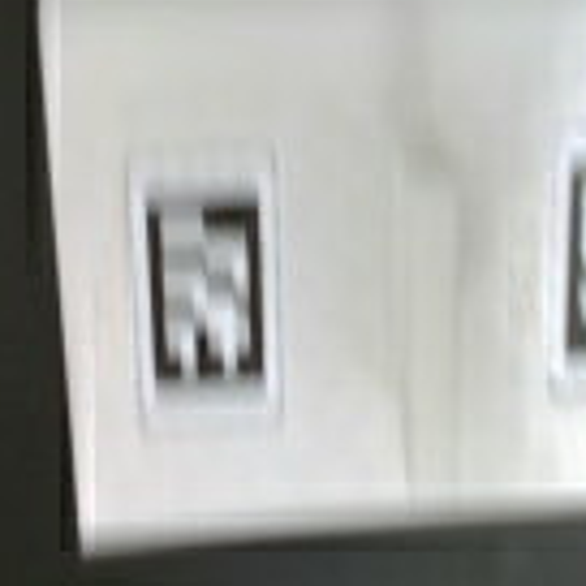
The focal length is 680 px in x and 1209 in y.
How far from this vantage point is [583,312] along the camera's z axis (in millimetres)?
121

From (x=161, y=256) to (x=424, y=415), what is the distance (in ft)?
0.165

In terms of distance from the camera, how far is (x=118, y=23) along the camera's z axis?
114mm

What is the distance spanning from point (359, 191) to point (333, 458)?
2.9cm

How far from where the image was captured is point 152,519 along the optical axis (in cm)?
12.8

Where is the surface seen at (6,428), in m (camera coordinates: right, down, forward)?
(-0.058, 0.015, 0.139)

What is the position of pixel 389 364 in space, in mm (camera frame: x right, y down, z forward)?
(18, 7, 123)

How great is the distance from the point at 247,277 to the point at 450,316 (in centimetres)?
3.6

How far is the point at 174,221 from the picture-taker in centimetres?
11.9

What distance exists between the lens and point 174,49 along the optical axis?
0.378 feet

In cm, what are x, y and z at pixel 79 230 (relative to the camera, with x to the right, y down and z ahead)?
(-3.7, -0.6, 12.0)

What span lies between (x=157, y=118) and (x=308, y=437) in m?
0.042

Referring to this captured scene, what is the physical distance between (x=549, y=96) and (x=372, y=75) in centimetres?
3.0

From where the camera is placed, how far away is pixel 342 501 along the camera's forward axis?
0.127 meters

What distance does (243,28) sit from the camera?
0.115m

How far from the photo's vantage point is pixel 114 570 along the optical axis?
14.4cm

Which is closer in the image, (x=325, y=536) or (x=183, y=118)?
(x=183, y=118)

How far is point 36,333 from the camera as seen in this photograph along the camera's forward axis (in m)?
0.136

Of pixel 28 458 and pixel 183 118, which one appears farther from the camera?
pixel 28 458

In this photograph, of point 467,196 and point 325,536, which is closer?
point 467,196
